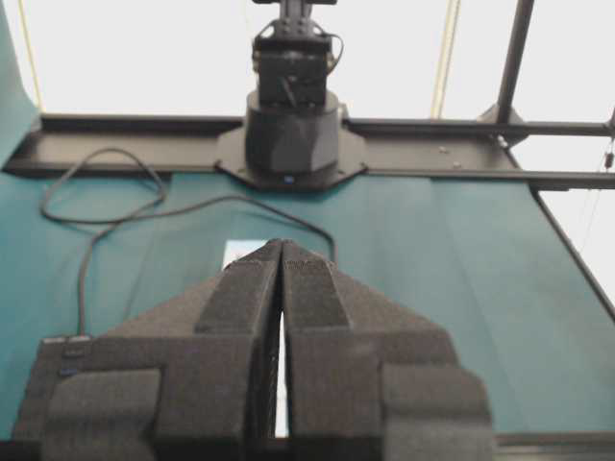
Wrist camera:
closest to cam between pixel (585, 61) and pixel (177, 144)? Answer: pixel (177, 144)
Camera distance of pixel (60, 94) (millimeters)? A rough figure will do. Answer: ~1196 mm
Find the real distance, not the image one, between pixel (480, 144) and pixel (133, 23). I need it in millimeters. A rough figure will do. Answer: ~650 mm
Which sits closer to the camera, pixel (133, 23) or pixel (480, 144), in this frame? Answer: pixel (480, 144)
